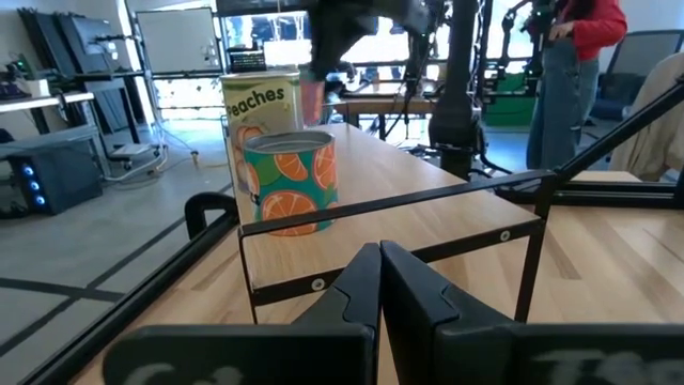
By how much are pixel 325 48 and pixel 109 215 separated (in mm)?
2875

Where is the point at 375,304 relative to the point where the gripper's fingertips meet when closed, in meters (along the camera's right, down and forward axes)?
(-0.004, 0.002, -0.043)

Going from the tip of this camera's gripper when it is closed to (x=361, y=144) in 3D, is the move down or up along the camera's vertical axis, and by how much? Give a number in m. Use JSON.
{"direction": "up", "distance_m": 0.085}

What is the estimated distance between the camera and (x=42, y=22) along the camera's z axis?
3500mm

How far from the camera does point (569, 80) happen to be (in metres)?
1.645

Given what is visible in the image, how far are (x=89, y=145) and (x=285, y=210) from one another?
348.3 cm

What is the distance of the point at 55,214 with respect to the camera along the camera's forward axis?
2663 mm

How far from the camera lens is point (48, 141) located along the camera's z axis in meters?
2.675

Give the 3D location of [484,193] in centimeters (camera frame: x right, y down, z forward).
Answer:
(11.6, -0.2, 28.8)

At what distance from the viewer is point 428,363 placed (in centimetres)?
6.3

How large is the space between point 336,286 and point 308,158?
15.2cm

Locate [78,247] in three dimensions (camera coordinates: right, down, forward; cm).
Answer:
(-167.9, 32.5, 215.4)

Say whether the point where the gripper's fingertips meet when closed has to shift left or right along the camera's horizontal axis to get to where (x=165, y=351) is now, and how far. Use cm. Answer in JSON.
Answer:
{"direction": "left", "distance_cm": 2.9}

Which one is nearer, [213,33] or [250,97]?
[250,97]

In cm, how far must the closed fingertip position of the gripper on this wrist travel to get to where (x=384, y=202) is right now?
15.6

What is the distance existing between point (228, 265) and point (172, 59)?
4488mm

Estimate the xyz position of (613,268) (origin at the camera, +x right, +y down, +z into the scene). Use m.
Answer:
(0.331, 0.090, 0.421)

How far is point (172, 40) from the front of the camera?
405.2 centimetres

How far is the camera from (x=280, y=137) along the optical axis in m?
0.250

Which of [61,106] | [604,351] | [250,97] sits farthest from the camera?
[61,106]

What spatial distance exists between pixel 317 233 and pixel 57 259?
8.222 ft

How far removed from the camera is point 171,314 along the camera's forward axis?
38.3 cm

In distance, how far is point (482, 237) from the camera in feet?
0.747

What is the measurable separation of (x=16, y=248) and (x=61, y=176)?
0.718 metres

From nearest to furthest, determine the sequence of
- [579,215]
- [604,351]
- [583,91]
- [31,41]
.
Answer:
[604,351] → [579,215] → [583,91] → [31,41]

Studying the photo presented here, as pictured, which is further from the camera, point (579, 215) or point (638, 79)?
point (638, 79)

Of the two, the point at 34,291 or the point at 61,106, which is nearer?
the point at 34,291
